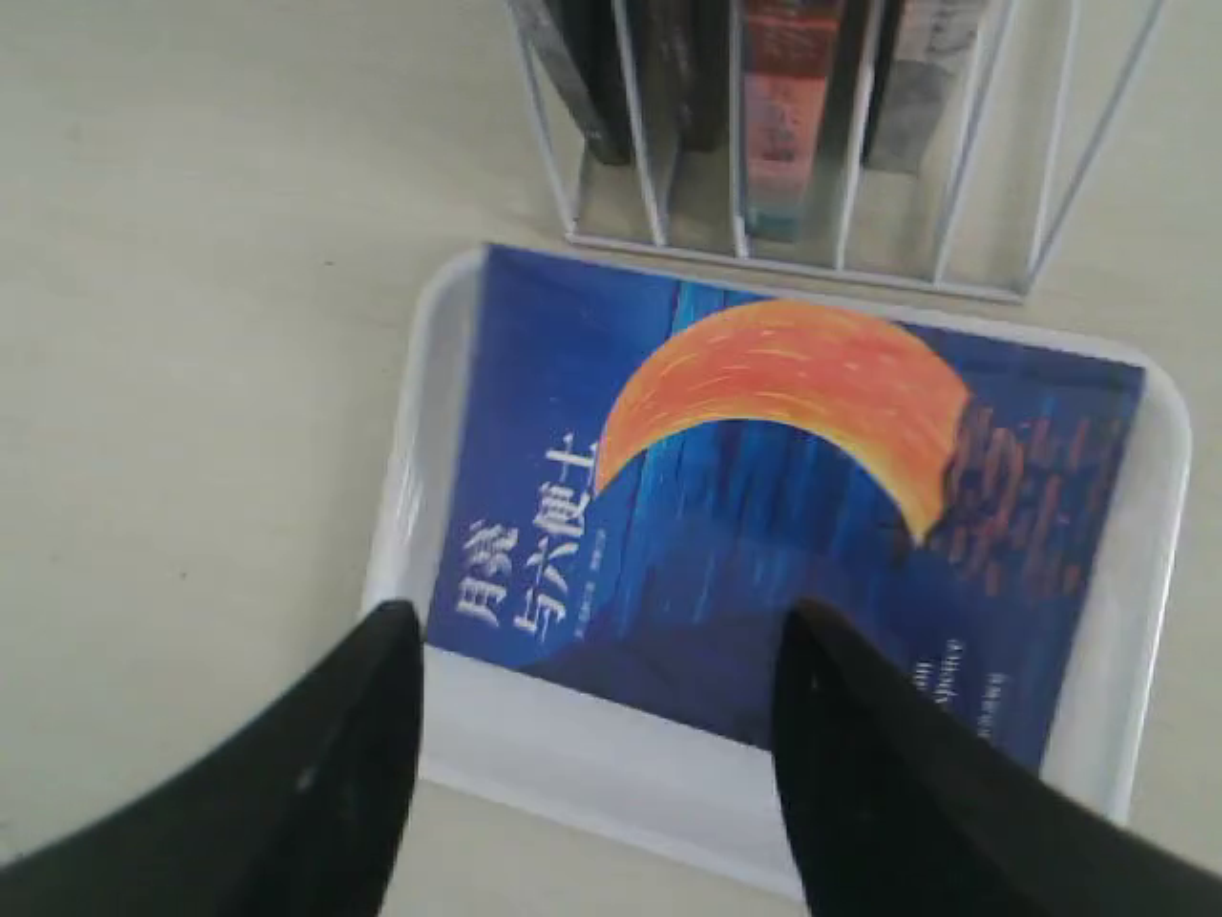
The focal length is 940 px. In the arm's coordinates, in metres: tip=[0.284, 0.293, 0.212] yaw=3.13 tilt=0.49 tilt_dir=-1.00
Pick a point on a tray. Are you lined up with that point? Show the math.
Tray: pixel (556, 755)
Going straight down, the gripper lands at: (763, 540)
Gap right in the picture ~ -0.073 m
Gap up in the picture ~ -0.080 m
Picture right, in the arm's axes = (cos(yaw), sin(yaw)) = (cos(3.13), sin(3.13)) = (-1.000, 0.012)
Picture up, in the arm's axes = (-sin(yaw), cos(yaw)) = (-0.012, -1.000)
Move = gap right * picture right + gap up * picture up = -0.073 * (-1.000, 0.012) + (-0.080) * (-0.012, -1.000) = (0.074, 0.079) m
Target = tip + move = (0.284, 0.293) + (0.074, 0.079) = (0.358, 0.372) m
Distance to move = sqrt(0.074**2 + 0.079**2) = 0.108 m
Lined up (within 0.02 m)? 0.108 >= 0.02, so no
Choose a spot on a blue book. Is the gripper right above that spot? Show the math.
Blue book: pixel (764, 497)
Going straight down, the gripper lands at: (763, 540)
Gap right in the picture ~ 0.000 m
Gap up in the picture ~ 0.014 m
Picture right, in the arm's axes = (cos(yaw), sin(yaw)) = (cos(3.13), sin(3.13)) = (-1.000, 0.012)
Picture up, in the arm's axes = (-sin(yaw), cos(yaw)) = (-0.012, -1.000)
Move = gap right * picture right + gap up * picture up = 0.000 * (-1.000, 0.012) + 0.014 * (-0.012, -1.000) = (0.000, -0.014) m
Target = tip + move = (0.284, 0.293) + (0.000, -0.014) = (0.284, 0.279) m
Distance to move = sqrt(0.000**2 + (-0.014)**2) = 0.014 m
Lined up (within 0.02 m)? 0.014 < 0.02, so yes
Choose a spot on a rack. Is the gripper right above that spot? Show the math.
Rack: pixel (802, 268)
Going straight down, the gripper lands at: (763, 540)
Gap right in the picture ~ 0.011 m
Gap up in the picture ~ 0.094 m
Picture right, in the arm's axes = (cos(yaw), sin(yaw)) = (cos(3.13), sin(3.13)) = (-1.000, 0.012)
Picture up, in the arm's axes = (-sin(yaw), cos(yaw)) = (-0.012, -1.000)
Move = gap right * picture right + gap up * picture up = 0.011 * (-1.000, 0.012) + 0.094 * (-0.012, -1.000) = (-0.012, -0.094) m
Target = tip + move = (0.284, 0.293) + (-0.012, -0.094) = (0.272, 0.199) m
Distance to move = sqrt((-0.012)**2 + (-0.094)**2) = 0.095 m
Lined up (within 0.02 m)? 0.095 >= 0.02, so no
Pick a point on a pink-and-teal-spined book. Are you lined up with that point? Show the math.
Pink-and-teal-spined book: pixel (787, 98)
Going straight down, the gripper lands at: (763, 540)
Gap right in the picture ~ 0.016 m
Gap up in the picture ~ 0.104 m
Picture right, in the arm's axes = (cos(yaw), sin(yaw)) = (cos(3.13), sin(3.13)) = (-1.000, 0.012)
Picture up, in the arm's axes = (-sin(yaw), cos(yaw)) = (-0.012, -1.000)
Move = gap right * picture right + gap up * picture up = 0.016 * (-1.000, 0.012) + 0.104 * (-0.012, -1.000) = (-0.017, -0.104) m
Target = tip + move = (0.284, 0.293) + (-0.017, -0.104) = (0.267, 0.189) m
Distance to move = sqrt((-0.017)**2 + (-0.104)**2) = 0.105 m
Lined up (within 0.02 m)? 0.105 >= 0.02, so no
